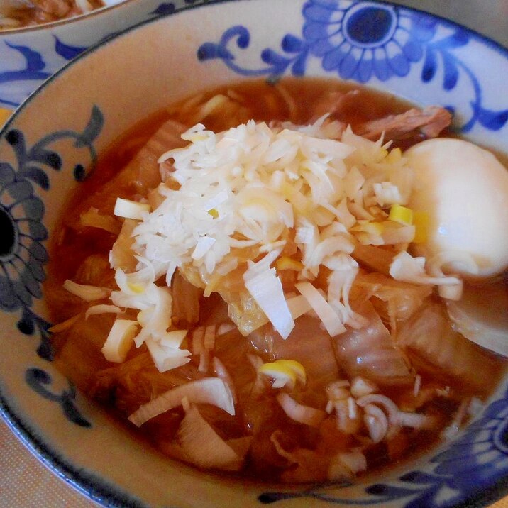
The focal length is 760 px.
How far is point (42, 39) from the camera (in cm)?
26.9
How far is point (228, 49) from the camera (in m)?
0.306
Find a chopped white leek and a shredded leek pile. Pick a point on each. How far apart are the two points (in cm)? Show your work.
Chopped white leek: pixel (192, 394), depth ~ 23.2 cm
Shredded leek pile: pixel (265, 225), depth ~ 23.8 cm
Offset in the image plane ~ 5.6 cm
Depth offset = 23.8 - 23.2 = 0.6 cm
Straight-line distance = sqrt(offset in the image plane**2 + depth offset**2) = sqrt(5.6**2 + 0.6**2) = 5.6 cm
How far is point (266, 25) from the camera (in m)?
0.300
